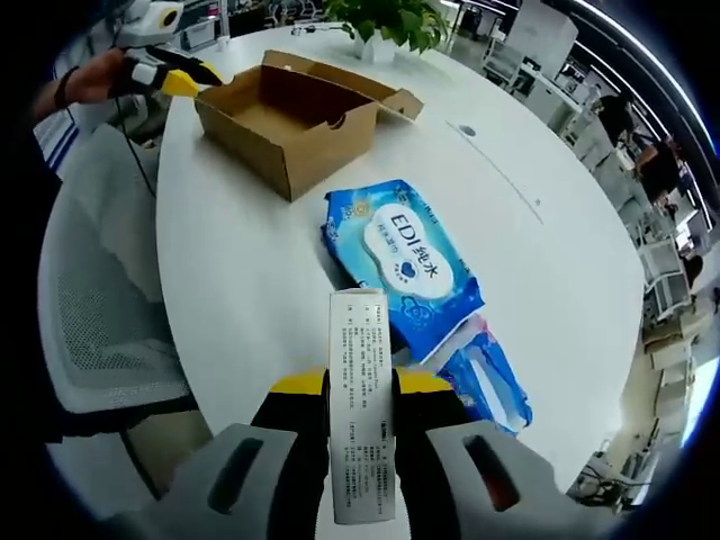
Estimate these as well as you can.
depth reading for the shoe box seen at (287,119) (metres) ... 0.35
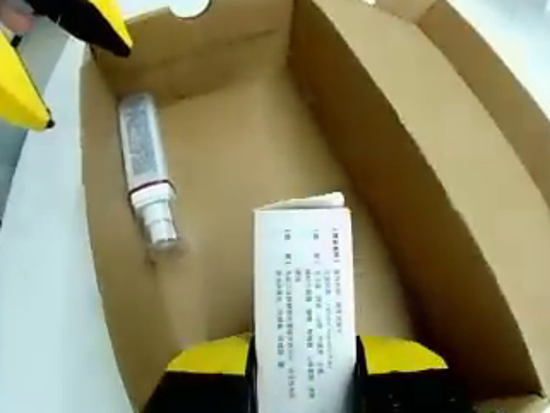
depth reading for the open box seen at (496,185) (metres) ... 0.18
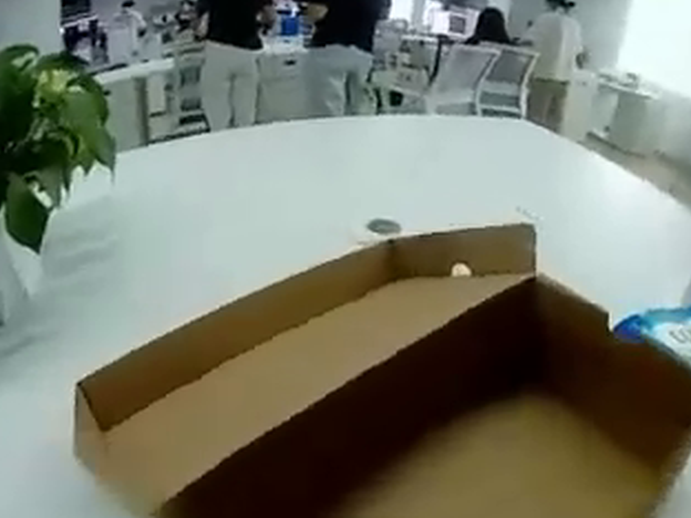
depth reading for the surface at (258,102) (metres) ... 2.75
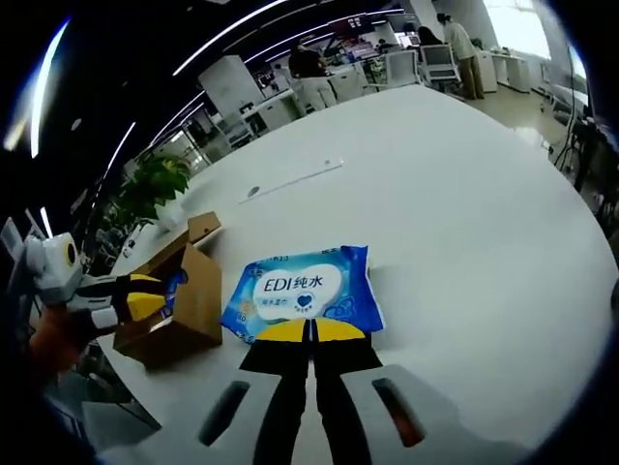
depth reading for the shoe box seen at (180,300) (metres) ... 0.22
